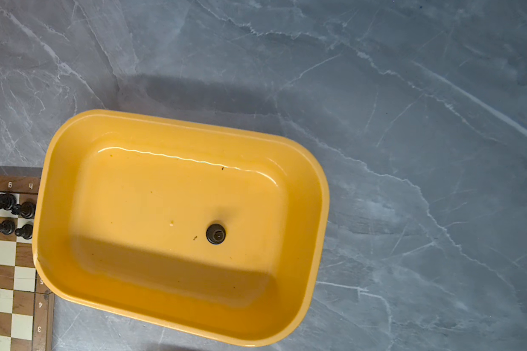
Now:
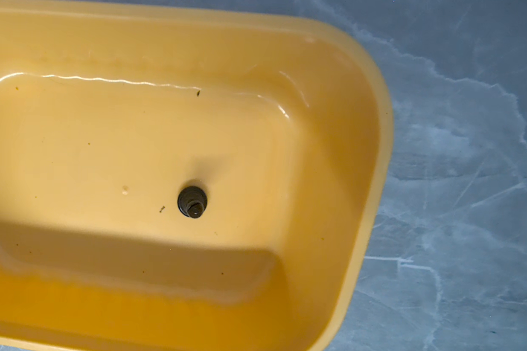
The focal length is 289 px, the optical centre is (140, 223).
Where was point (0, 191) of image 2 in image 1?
[88, 216]
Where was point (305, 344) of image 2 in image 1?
[286, 322]
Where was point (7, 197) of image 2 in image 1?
[92, 221]
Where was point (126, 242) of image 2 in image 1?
[168, 259]
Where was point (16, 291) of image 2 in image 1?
[92, 283]
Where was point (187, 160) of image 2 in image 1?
[213, 207]
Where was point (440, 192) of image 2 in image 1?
[381, 243]
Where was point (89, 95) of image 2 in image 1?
[155, 163]
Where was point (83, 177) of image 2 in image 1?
[145, 212]
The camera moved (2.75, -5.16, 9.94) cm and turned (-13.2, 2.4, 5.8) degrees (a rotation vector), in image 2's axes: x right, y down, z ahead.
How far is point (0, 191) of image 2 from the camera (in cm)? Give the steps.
Match in image 1: (88, 216)
Lens distortion: small
Corrected for the turn = (88, 216) rotated by (13.2, -2.4, -5.8) degrees = (70, 154)
Disparity in x = 70 - 0 = 70 px
Pixels from centre = 70 - 140 = -70 px
Depth = (focal length · move right - pixels from centre · move ahead) / disparity = (289 · 2.75 - (-70) · 9.94) / 70 = (794.75 - (-695.8)) / 70 = 1490.55 / 70 = 21.3 cm
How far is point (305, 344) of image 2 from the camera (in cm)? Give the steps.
Match in image 1: (286, 322)
Lens distortion: small, but non-square pixels can throw off triangulation
Estimated depth ≈ 15.0 cm
